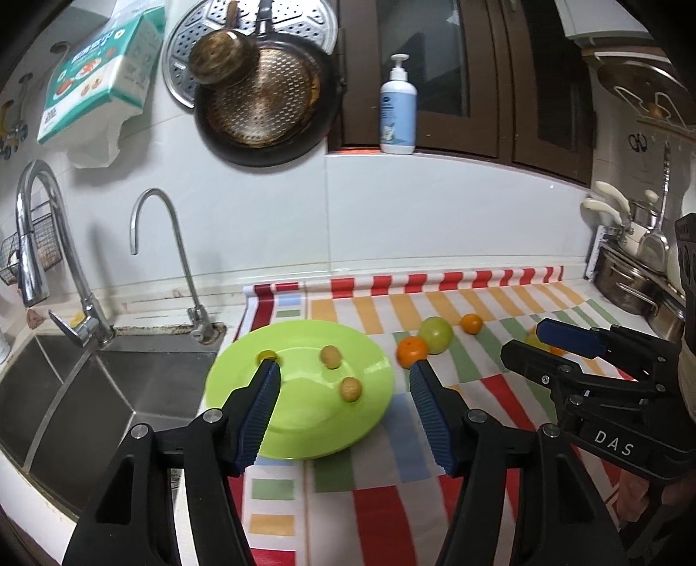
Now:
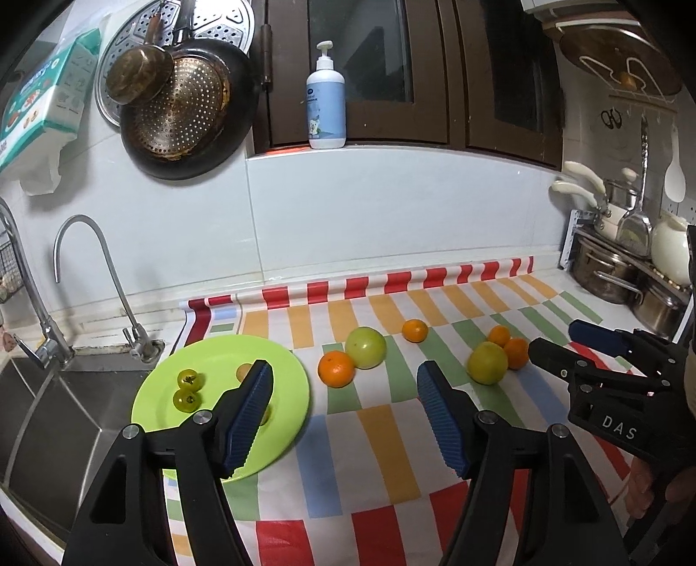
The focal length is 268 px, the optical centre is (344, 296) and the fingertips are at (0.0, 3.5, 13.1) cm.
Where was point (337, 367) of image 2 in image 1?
[415, 350]
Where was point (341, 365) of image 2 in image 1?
[419, 349]
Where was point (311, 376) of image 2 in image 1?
[389, 359]
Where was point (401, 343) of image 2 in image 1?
[460, 334]
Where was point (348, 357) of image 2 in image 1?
[424, 342]
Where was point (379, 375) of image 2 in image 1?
[445, 360]
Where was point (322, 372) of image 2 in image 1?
[401, 354]
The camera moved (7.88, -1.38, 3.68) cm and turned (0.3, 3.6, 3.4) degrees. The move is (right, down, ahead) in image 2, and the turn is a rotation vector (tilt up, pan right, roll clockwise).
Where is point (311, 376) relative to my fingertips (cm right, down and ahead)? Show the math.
Same point in image 1: (389, 359)
Lens distortion: small
With the camera's turn undone = (389, 359) rotated by (-0.3, -3.6, -3.4) degrees = (376, 358)
Parallax in x = 376 − 311 = 65 px
Pixels from centre = 376 − 344 = 32 px
Depth = (focal length × move right − pixels from centre × move ahead) ÷ parallax = (268 × 7.88 − 32 × 3.68) ÷ 65 = (2111.84 − 117.76) ÷ 65 = 1994.08 ÷ 65 = 30.7 cm
Right of the camera ≈ -3.9 cm
Down from the camera ≈ 9.5 cm
Offset = (right, down, depth) − fingertips = (-3.9, 9.5, 30.7) − (0.0, 3.5, 13.1) = (-3.9, 6.0, 17.6) cm
Would closing now pinch that exact spot? no
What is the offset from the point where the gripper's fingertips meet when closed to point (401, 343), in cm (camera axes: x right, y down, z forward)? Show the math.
Same point in image 1: (460, 334)
Lens distortion: too large to triangulate
Depth by eye ≈ 35.6 cm
Right of the camera ≈ 7.8 cm
Down from the camera ≈ 6.5 cm
Offset = (right, down, depth) − fingertips = (7.8, 6.5, 35.6) − (0.0, 3.5, 13.1) = (7.8, 3.0, 22.5) cm
Would closing now pinch that exact spot? no
